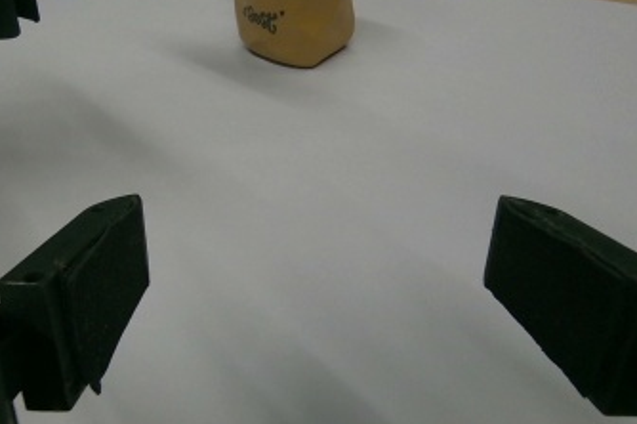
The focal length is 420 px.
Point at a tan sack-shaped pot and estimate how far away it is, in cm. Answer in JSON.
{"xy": [292, 4], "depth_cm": 25.5}
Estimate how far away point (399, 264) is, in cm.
16.9
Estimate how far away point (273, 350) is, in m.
0.15
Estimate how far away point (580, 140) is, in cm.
21.2
